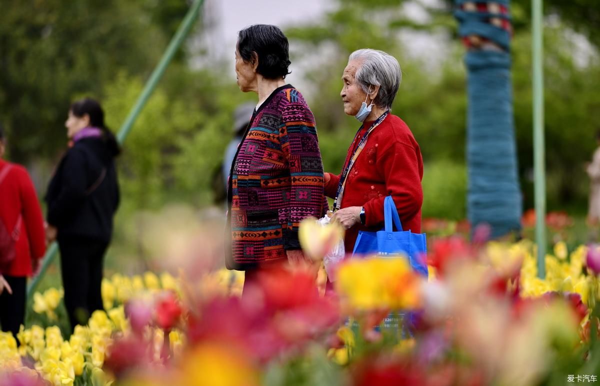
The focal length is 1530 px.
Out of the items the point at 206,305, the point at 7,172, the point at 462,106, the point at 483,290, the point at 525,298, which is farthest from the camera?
the point at 462,106

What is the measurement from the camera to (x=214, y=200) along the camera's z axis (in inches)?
540

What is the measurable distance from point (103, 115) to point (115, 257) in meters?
13.0

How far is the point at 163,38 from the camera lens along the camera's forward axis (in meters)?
63.2

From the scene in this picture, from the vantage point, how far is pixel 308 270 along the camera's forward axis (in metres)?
2.74

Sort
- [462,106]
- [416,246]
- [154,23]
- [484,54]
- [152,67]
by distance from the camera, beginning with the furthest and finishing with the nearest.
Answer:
[154,23] > [152,67] > [462,106] > [484,54] > [416,246]

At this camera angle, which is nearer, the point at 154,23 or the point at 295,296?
the point at 295,296

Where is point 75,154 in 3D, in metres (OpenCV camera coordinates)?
(-1.27, -0.21, 8.64)

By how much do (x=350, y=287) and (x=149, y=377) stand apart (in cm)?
56

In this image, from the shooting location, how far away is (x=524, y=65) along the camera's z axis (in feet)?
121

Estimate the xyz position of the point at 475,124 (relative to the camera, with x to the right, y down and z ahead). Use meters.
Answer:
(1.52, -0.59, 13.25)

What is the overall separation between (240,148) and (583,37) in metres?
29.5

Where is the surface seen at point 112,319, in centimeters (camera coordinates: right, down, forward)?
(-101, 68, 826)

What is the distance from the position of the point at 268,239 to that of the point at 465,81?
34.9 meters

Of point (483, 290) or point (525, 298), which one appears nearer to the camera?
point (483, 290)

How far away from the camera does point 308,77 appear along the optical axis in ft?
158

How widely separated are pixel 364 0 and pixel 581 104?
7901 millimetres

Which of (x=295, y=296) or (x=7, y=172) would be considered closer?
(x=295, y=296)

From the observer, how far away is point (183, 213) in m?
1.88

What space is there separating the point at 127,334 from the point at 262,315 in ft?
15.1

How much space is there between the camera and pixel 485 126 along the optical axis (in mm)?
13141

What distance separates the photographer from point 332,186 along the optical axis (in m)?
5.91

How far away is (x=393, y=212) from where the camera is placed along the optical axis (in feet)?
15.9
